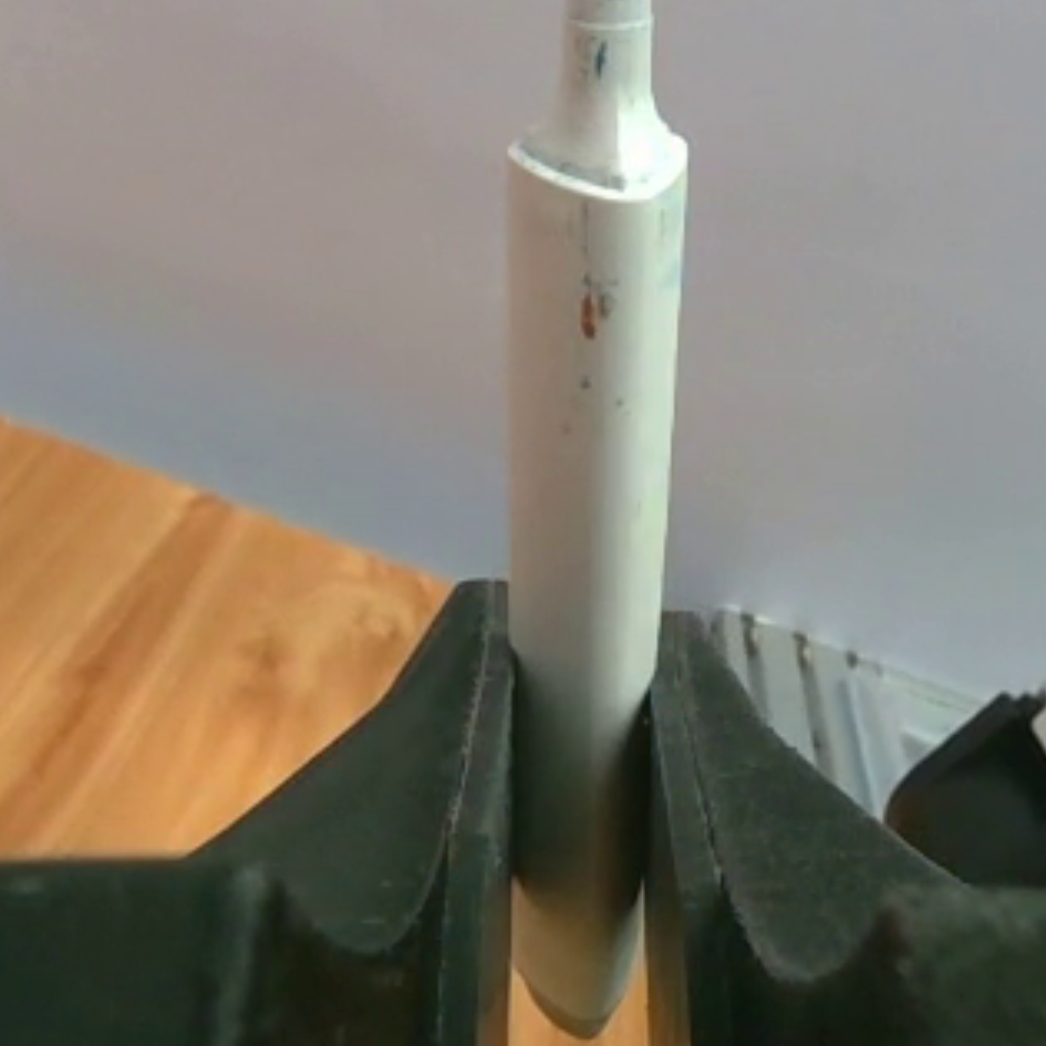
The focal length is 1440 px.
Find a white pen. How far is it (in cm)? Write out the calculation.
Position in the image: (592, 410)
Endpoints: (509, 431), (672, 431)
Span in the image = 672 − 509 = 163 px
True span ≈ 1.2 cm
Depth = focal length × true span / span in the image = 1440 × 1.2 / 163 = 10.6 cm
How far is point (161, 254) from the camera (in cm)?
66.7
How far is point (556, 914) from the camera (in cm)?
12.6
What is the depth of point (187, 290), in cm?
67.5
